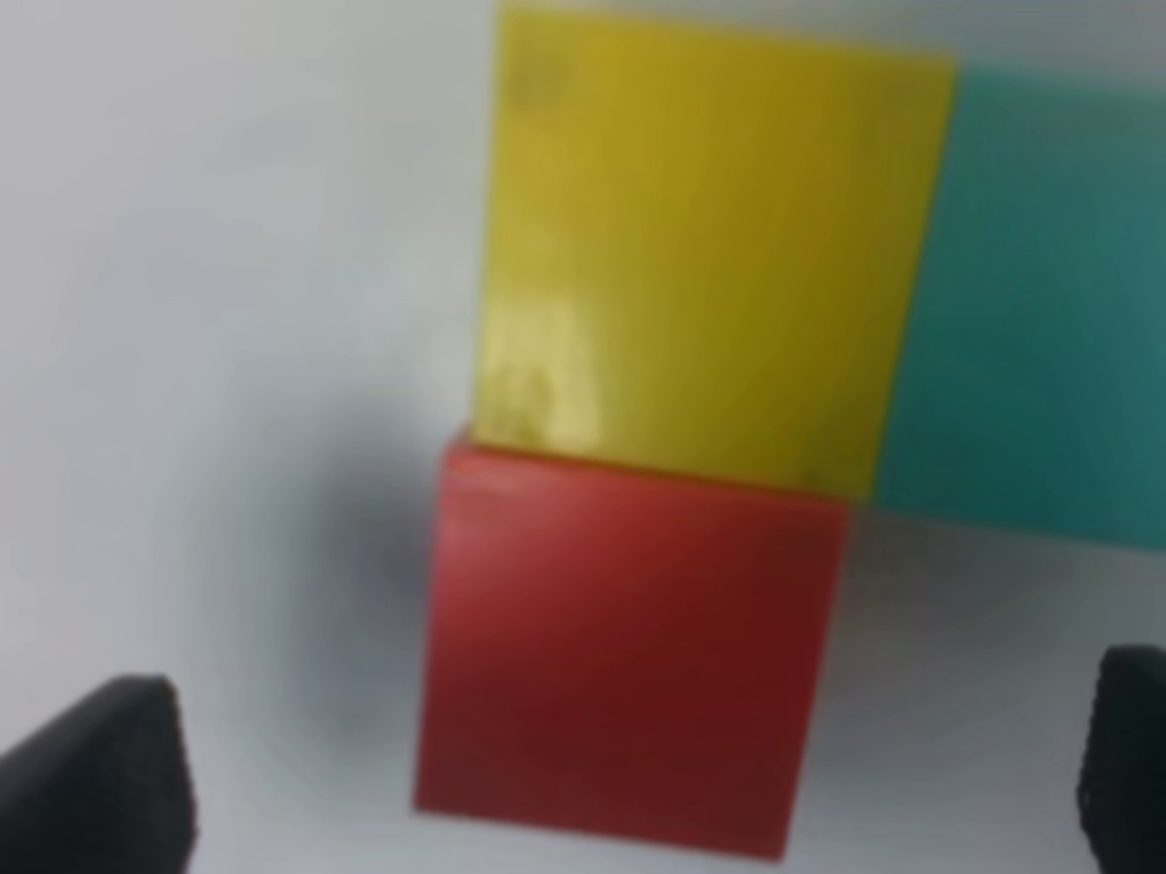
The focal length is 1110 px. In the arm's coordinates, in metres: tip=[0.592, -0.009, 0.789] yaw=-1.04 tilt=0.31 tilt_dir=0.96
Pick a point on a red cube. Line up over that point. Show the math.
Red cube: pixel (629, 619)
Going straight down, the gripper lands at: (609, 714)
Offset right in the image ≈ 0.002 m
Offset up in the image ≈ 0.014 m
Image right, in the arm's axes = (cos(yaw), sin(yaw)) = (cos(-1.04), sin(-1.04)) = (0.506, -0.862)
Image up, in the arm's axes = (-sin(yaw), cos(yaw)) = (0.862, 0.506)
Move = offset right × image right + offset up × image up = 0.002 × (0.506, -0.862) + 0.014 × (0.862, 0.506) = (0.013, 0.005) m
Goal = tip + move = (0.592, -0.009) + (0.013, 0.005) = (0.605, -0.004) m
Length of the move = √(0.013² + 0.005²) = 0.014 m
Lined up before the move (within 0.02 m)? 0.014 < 0.02, so yes
